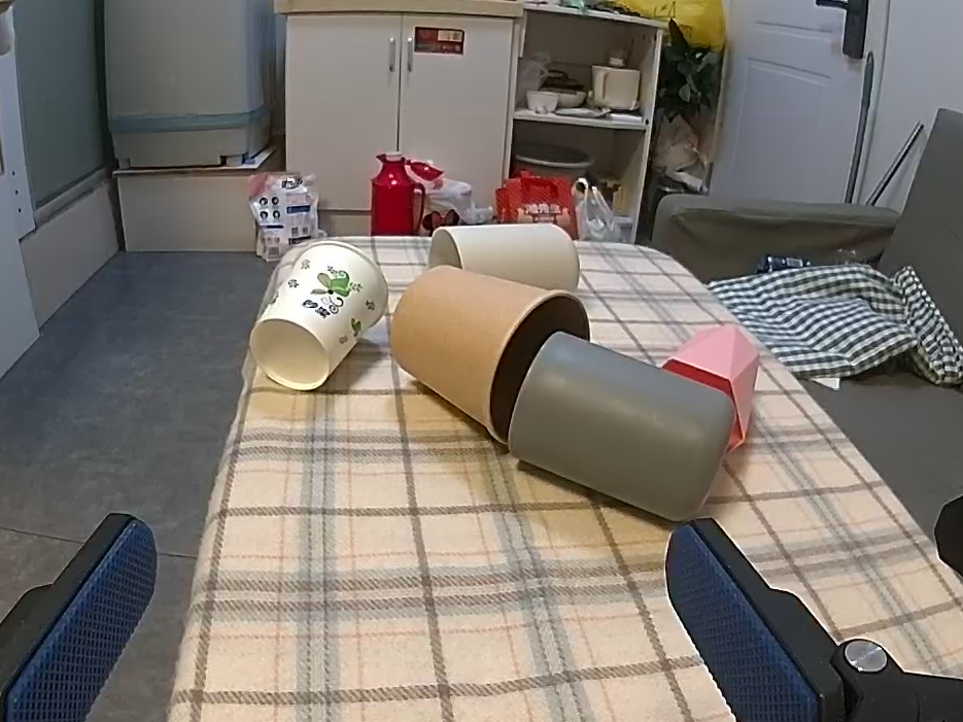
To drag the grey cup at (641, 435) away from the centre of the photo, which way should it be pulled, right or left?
right
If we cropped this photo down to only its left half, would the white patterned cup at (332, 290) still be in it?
yes
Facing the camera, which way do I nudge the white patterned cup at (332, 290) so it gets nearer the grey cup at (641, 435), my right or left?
left
